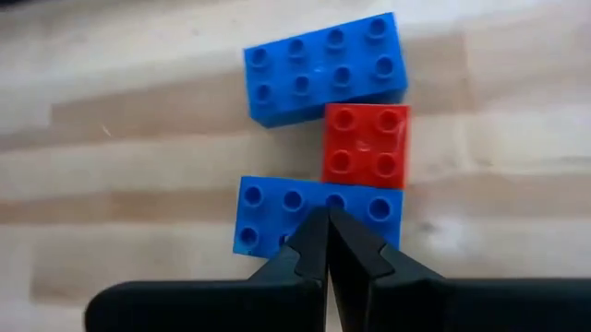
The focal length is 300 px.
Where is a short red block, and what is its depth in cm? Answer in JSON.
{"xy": [365, 142], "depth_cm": 11.5}
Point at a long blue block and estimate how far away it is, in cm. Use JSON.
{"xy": [323, 66], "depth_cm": 12.1}
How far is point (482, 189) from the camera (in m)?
0.123
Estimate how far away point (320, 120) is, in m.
0.141
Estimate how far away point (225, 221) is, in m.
0.145
